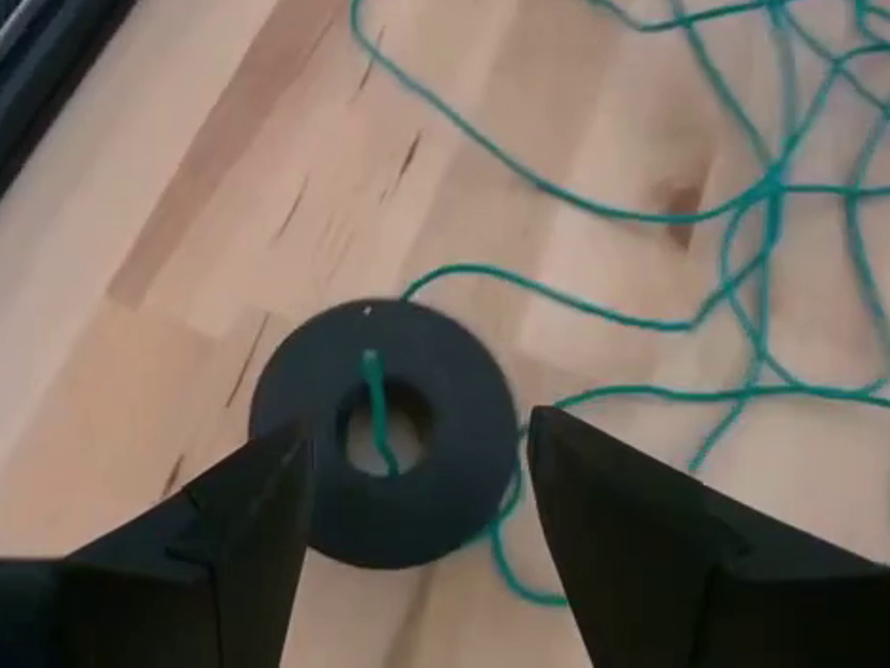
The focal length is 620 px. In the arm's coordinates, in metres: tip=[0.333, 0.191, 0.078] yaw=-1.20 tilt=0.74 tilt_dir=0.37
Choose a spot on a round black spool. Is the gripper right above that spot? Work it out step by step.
Round black spool: at (383, 434)
Going straight down, the gripper lands at: (417, 476)
Gap right in the picture ≈ -0.008 m
Gap up in the picture ≈ 0.012 m
Picture right, in the arm's axes = (cos(yaw), sin(yaw)) = (cos(-1.20), sin(-1.20)) = (0.362, -0.932)
Picture up, in the arm's axes = (-sin(yaw), cos(yaw)) = (0.932, 0.362)
Move = gap right × picture right + gap up × picture up = -0.008 × (0.362, -0.932) + 0.012 × (0.932, 0.362) = (0.008, 0.012) m
New position = tip + move = (0.333, 0.191) + (0.008, 0.012) = (0.341, 0.203) m
Length of the move = √(0.008² + 0.012²) = 0.014 m
Lined up (within 0.02 m)? 0.014 < 0.02, so yes
